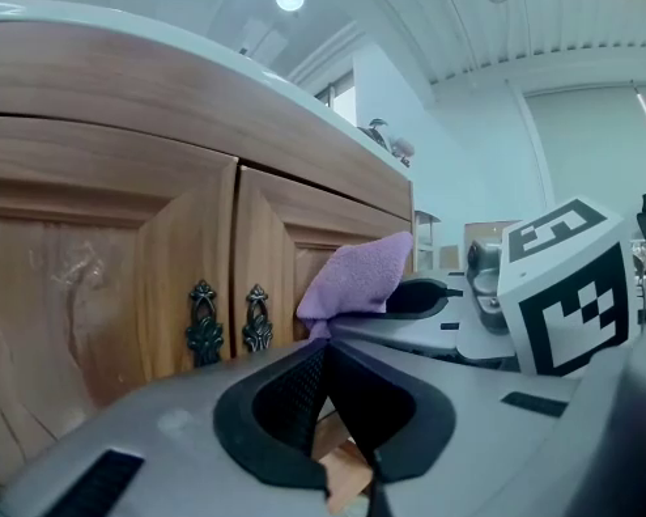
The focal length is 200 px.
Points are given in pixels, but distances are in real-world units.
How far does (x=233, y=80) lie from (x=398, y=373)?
0.20 m

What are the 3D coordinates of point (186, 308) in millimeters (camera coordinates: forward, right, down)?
(94, -74, 28)

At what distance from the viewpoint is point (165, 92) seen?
74 millimetres

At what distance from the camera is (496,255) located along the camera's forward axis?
10.4cm

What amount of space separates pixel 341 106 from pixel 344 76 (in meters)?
0.81

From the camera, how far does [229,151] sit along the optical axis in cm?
10.7

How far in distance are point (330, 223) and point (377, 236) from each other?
0.267 ft

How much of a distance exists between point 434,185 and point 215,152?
2498 millimetres

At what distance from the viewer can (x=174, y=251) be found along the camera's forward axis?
0.297 ft

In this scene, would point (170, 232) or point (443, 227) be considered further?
point (443, 227)

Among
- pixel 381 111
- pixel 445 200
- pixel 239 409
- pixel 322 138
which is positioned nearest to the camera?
pixel 239 409

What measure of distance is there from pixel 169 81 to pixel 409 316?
21.5 centimetres

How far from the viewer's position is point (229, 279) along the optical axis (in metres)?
0.11

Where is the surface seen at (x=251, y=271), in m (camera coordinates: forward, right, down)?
(0.123, -0.045, 0.009)

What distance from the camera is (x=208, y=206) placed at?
0.332ft

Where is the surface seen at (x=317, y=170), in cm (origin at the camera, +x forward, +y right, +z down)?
(16.0, -0.5, -7.5)

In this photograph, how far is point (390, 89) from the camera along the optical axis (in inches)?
89.12

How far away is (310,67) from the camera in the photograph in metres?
3.09

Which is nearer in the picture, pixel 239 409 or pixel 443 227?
pixel 239 409

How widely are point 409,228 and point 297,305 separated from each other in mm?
230

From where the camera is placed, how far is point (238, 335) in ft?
0.38

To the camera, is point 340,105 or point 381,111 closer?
point 381,111

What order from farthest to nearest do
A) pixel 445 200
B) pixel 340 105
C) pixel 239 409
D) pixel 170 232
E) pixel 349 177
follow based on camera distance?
pixel 340 105
pixel 445 200
pixel 349 177
pixel 170 232
pixel 239 409
